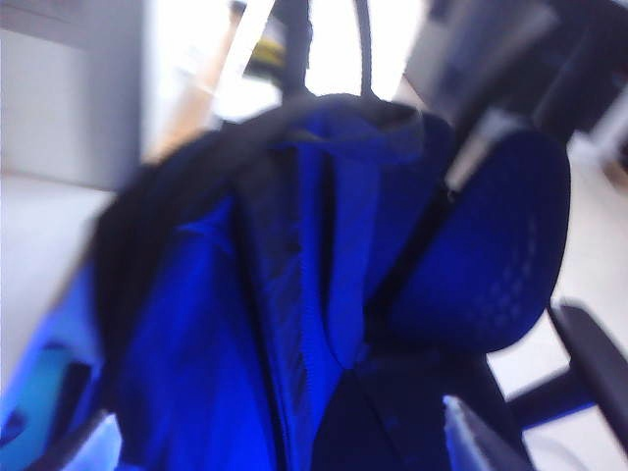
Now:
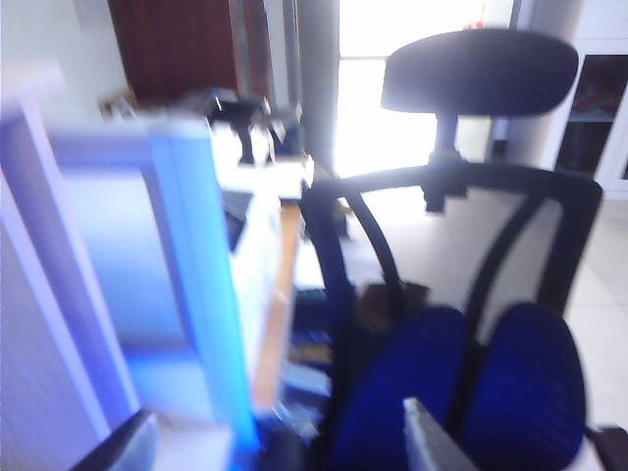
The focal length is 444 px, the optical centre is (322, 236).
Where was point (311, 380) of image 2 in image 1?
hidden
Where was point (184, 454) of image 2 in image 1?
[20, 199]
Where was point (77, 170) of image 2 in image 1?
out of view
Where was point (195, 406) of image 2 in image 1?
[49, 126]
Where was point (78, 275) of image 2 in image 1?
out of view
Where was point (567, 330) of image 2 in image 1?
[569, 170]
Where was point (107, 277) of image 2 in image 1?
out of view
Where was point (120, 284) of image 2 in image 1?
out of view
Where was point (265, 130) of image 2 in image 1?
out of view
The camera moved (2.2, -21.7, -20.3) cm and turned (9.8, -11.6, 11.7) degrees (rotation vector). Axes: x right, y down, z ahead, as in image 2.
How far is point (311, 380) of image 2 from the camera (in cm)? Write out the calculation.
In image 1: hidden, so can't triangulate
Depth by eye ≈ 140.4 cm
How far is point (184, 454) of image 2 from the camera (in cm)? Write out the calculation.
In image 1: (20, 199)
Lens distortion: small
Corrected for the turn = (20, 199) rotated by (-9.8, 11.6, -11.7) degrees = (140, 322)
Parallax in y = 322 − 454 = -132 px
Pixels from centre = 322 − 236 = 86 px
Depth = (focal length × move down − pixels from centre × move ahead) / parallax = (444 × (-21.7) − 86 × (-20.3)) / (-132) = (-9634.8 − (-1745.8)) / (-132) = -7889 / (-132) = 59.8 cm
